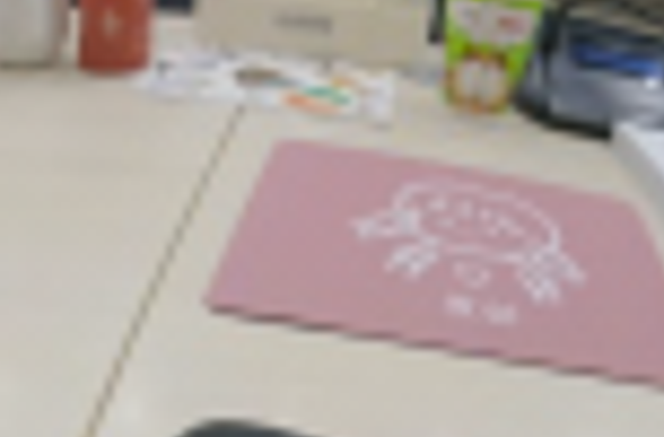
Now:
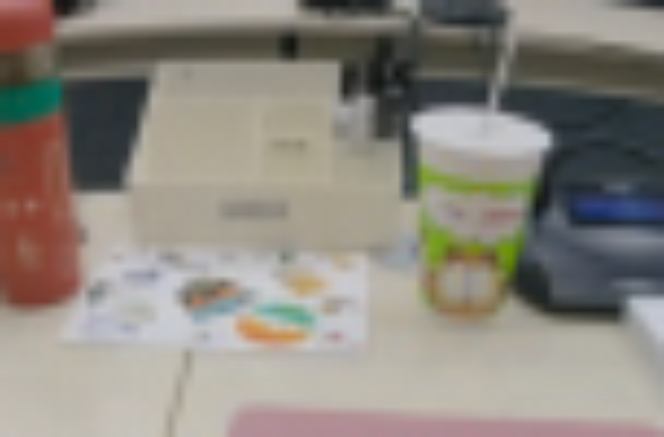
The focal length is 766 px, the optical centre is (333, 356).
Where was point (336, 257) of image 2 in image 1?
[369, 69]
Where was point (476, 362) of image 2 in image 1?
[481, 142]
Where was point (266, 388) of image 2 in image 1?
[304, 133]
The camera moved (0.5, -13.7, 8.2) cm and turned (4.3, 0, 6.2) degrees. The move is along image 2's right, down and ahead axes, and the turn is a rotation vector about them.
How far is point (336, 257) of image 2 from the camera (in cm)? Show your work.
Same point in image 1: (369, 69)
Lens distortion: too large to triangulate
Estimated depth ≈ 61.1 cm
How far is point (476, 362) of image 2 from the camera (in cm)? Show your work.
Same point in image 1: (481, 142)
Lens distortion: too large to triangulate
Estimated depth ≈ 49.5 cm
